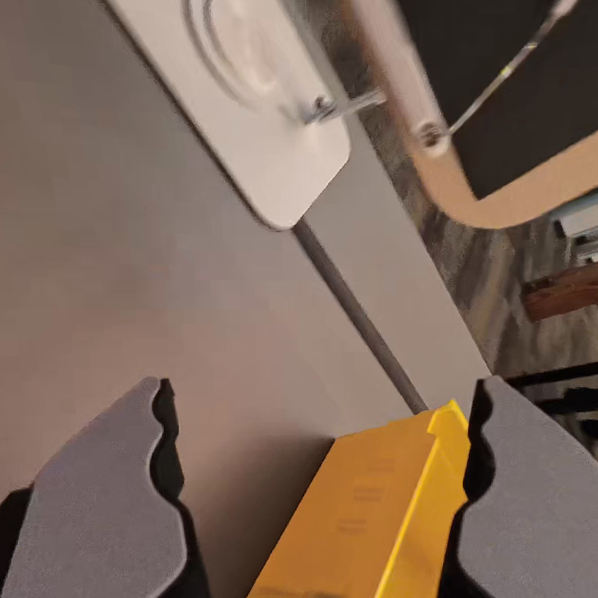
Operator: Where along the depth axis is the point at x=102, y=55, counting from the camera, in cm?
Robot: approximately 31.1 centimeters
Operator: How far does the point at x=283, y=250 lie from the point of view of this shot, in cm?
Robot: approximately 37.6 centimeters
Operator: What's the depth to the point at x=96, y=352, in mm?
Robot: approximately 251 millimeters
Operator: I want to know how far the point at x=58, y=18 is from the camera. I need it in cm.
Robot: approximately 29.7 centimeters
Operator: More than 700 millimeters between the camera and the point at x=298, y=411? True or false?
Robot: false
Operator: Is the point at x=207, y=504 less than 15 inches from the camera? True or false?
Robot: true
